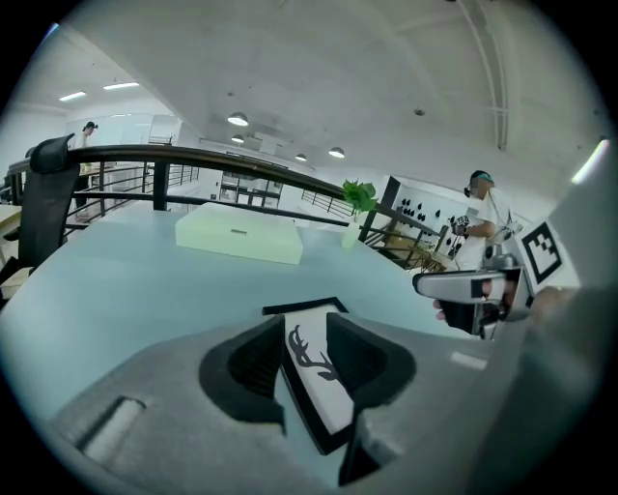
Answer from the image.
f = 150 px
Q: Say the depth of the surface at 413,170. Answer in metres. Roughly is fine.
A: 3.37 m
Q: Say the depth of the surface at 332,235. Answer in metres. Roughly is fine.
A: 0.77 m
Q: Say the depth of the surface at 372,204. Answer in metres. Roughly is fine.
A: 0.54 m
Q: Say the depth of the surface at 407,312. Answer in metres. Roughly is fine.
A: 0.31 m
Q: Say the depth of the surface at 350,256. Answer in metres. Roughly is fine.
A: 0.56 m
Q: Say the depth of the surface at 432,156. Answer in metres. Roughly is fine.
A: 2.73 m
